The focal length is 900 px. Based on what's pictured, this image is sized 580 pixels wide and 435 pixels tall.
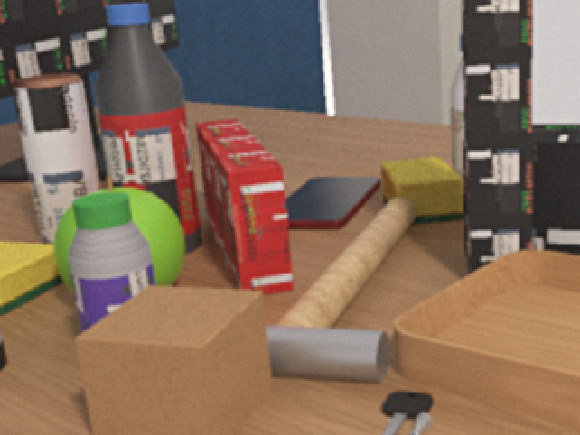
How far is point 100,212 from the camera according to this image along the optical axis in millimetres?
487

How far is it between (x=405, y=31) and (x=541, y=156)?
186.8 cm

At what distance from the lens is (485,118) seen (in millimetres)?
550

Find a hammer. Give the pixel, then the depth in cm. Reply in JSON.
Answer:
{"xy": [327, 300], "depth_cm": 52.2}

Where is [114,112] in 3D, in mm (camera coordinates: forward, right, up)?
(672, -126, 75)

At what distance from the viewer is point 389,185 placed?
29.67 inches

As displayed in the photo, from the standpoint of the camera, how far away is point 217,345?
40.4 centimetres

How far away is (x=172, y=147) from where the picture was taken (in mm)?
684

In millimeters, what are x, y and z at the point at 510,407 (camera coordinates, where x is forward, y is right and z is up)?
(420, 106, -91)

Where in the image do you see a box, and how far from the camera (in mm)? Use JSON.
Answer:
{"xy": [246, 206], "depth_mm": 584}

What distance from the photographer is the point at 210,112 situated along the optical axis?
4.536 feet

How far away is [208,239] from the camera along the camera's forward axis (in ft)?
2.429

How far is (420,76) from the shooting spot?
2407 millimetres

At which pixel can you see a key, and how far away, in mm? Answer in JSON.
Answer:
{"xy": [403, 408], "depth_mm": 425}
